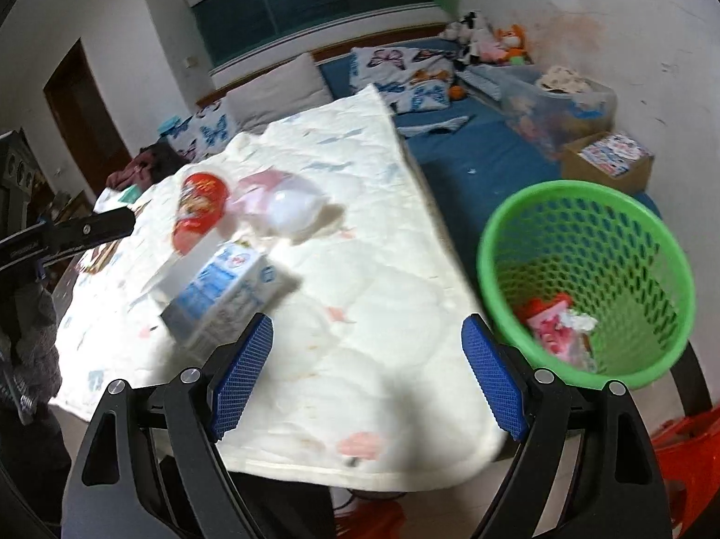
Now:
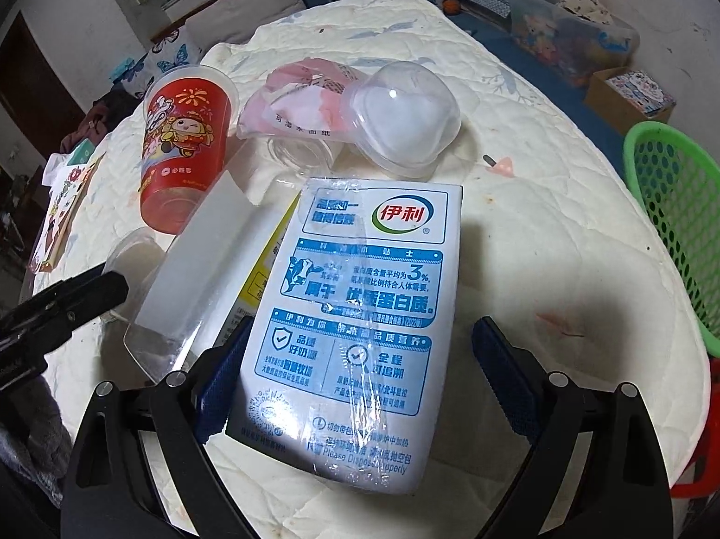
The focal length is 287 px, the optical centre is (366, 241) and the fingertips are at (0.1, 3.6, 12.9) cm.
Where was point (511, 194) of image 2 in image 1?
[340, 248]
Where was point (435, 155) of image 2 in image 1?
[307, 228]
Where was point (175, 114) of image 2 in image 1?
[195, 193]
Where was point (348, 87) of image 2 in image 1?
[274, 191]
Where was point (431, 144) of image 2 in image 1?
[305, 223]
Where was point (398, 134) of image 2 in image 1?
[287, 217]
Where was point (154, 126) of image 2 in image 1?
[184, 197]
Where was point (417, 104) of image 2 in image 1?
[301, 200]
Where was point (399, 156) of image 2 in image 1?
[287, 229]
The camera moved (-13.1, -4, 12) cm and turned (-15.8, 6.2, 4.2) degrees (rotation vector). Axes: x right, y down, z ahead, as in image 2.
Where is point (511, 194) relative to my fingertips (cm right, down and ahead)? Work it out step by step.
In image 1: (340, 248)
Lens distortion: large, but it has little effect on this depth
Without the rotation = (340, 248) rotated by (15.8, -6.2, -4.2) degrees = (304, 170)
Parallax in x = 304 − 511 = -207 px
Pixels from centre = 304 − 366 = -62 px
Depth = (focal length × move right − pixels from centre × move ahead) / parallax = (287 × (-13.1) − (-62) × 12) / (-207) = (-3759.7 − (-744)) / (-207) = -3015.7 / (-207) = 14.6 cm
Right of the camera ≈ 8.2 cm
Down from the camera ≈ -2.7 cm
From the fingertips = (right, down, depth) − fingertips = (8.2, -2.7, 14.6) − (0.1, 3.6, 12.9) = (8.1, -6.3, 1.7) cm
Would the fingertips close on that exact spot? no
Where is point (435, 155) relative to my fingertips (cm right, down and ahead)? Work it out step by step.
In image 1: (307, 228)
Lens distortion: small
Without the rotation = (307, 228) rotated by (15.8, -6.2, -4.2) degrees = (266, 150)
Parallax in x = 266 − 435 = -169 px
Pixels from centre = 266 − 366 = -100 px
Depth = (focal length × move right − pixels from centre × move ahead) / parallax = (287 × (-13.1) − (-100) × 12) / (-169) = (-3759.7 − (-1200)) / (-169) = -2559.7 / (-169) = 15.1 cm
Right of the camera ≈ 3.8 cm
Down from the camera ≈ -4.8 cm
From the fingertips = (right, down, depth) − fingertips = (3.8, -4.8, 15.1) − (0.1, 3.6, 12.9) = (3.7, -8.4, 2.2) cm
Would the fingertips close on that exact spot? no
